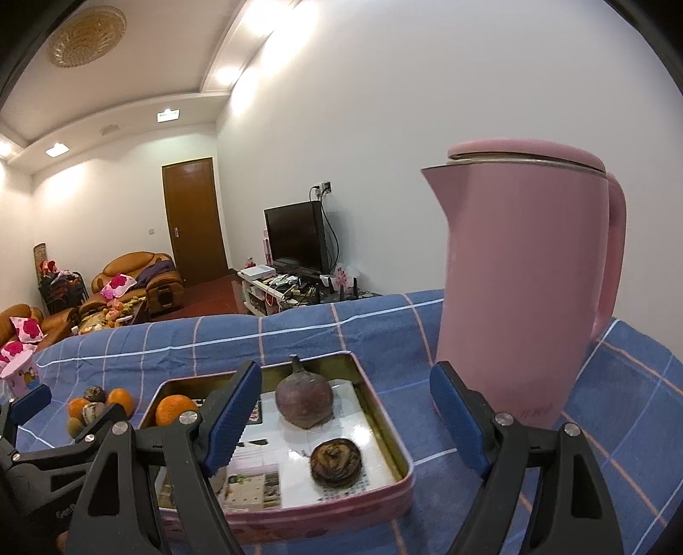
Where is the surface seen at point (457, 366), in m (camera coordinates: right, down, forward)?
(0.086, 0.055, 0.182)

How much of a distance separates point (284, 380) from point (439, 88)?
1154 mm

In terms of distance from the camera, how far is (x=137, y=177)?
9.337ft

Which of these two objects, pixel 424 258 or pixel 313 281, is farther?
pixel 313 281

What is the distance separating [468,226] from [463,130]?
0.949 metres

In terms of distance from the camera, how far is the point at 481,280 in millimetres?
144

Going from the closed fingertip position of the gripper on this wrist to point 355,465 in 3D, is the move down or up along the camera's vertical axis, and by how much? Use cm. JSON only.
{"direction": "down", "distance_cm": 7.9}

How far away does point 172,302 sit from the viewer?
2.743 metres

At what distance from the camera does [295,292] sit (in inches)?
60.46

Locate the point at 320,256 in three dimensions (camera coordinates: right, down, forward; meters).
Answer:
(-0.144, -0.222, 1.549)

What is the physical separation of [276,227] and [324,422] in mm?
1871

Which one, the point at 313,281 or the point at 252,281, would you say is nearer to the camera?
the point at 313,281

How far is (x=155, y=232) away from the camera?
3259 mm

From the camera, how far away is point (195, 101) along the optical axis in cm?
245.7

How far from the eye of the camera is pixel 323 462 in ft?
0.501

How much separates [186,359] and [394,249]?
3.731 feet

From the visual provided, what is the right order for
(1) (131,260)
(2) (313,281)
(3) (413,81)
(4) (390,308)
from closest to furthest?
(4) (390,308) → (3) (413,81) → (2) (313,281) → (1) (131,260)

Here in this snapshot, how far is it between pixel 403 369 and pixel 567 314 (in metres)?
0.186

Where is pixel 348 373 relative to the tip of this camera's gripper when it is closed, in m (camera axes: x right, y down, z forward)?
(0.002, 0.042, 0.122)

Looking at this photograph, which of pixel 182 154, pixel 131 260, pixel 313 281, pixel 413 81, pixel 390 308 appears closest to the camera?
pixel 390 308

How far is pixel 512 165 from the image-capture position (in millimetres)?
100

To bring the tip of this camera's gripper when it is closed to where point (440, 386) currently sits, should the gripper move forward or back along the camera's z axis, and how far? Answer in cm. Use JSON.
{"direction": "back", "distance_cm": 2.5}

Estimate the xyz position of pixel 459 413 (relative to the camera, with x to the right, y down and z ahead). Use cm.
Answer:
(4.2, 4.4, 8.3)

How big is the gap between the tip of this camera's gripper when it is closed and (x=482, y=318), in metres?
0.092

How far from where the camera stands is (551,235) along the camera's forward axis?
9.9 cm

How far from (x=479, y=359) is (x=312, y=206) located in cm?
144.8

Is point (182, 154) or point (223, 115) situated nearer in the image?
point (223, 115)
